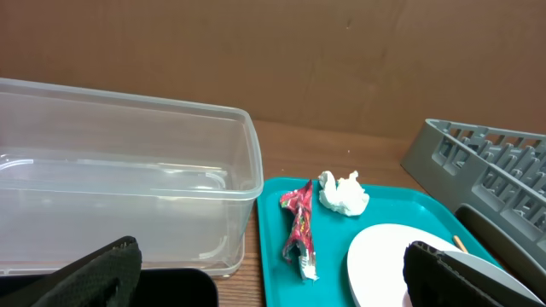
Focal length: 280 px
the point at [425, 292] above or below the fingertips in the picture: below
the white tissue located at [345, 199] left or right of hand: right
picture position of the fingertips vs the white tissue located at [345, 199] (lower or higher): lower
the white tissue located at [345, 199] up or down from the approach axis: down
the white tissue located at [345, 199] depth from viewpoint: 378 mm
